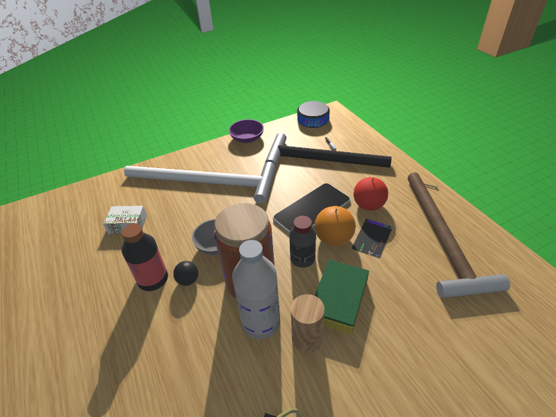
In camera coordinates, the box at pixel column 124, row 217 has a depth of 31 inches.
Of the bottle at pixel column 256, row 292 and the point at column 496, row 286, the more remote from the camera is the point at column 496, row 286.
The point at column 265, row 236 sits 23 inches from the camera.
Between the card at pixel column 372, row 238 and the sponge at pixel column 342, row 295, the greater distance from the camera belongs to the card.
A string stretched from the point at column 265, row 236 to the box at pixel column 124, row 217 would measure 14 inches.
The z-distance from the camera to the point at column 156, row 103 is 109 inches.
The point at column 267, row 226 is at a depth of 23 inches.
